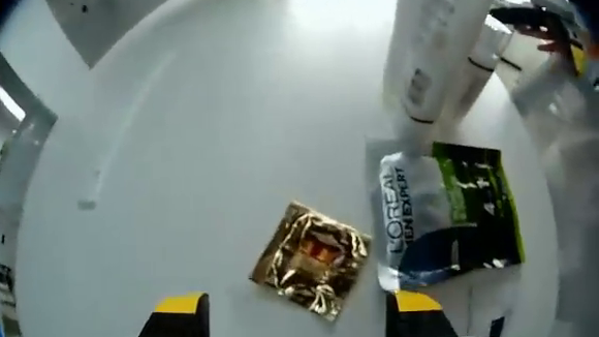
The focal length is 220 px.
The gold foil sachet is how far from the camera in centimeters?
Answer: roughly 14.2 cm
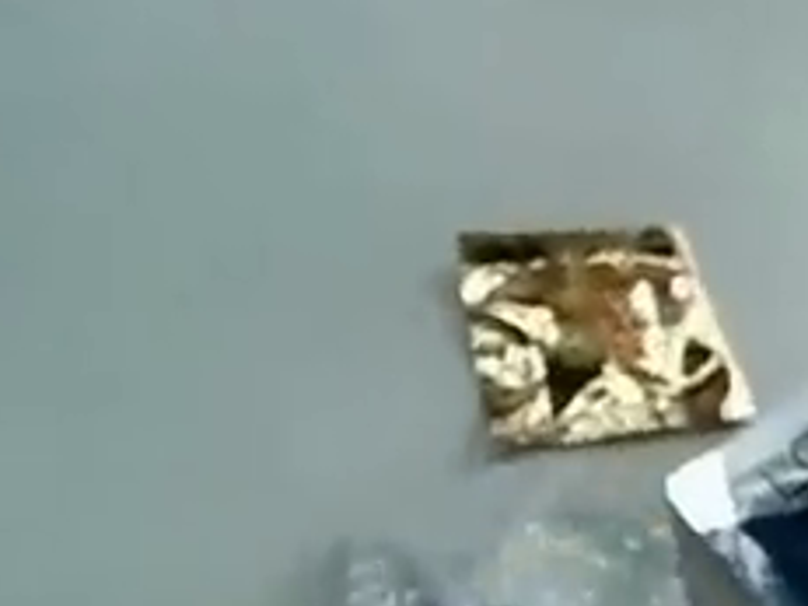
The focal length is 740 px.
The gold foil sachet is how far from the camera in centimeters?
Answer: roughly 18.0 cm
